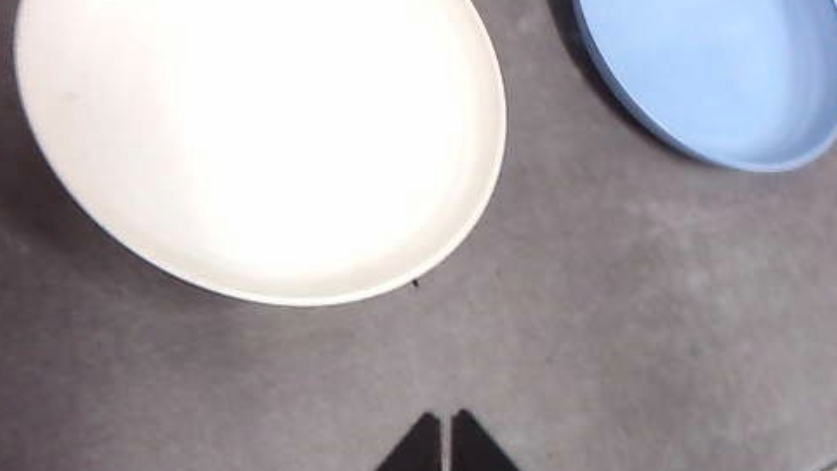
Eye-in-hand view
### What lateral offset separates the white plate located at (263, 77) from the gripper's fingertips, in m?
Estimate: 0.082 m left.

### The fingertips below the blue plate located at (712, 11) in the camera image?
Yes.

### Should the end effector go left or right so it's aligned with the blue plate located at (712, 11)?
It's right for the blue plate located at (712, 11).

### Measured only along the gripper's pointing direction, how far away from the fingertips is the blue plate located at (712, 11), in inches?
It's 15.7 in.

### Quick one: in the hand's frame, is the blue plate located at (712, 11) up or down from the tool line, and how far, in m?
You'd move 0.036 m up.

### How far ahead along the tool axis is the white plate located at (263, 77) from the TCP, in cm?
That'd be 24.6 cm.

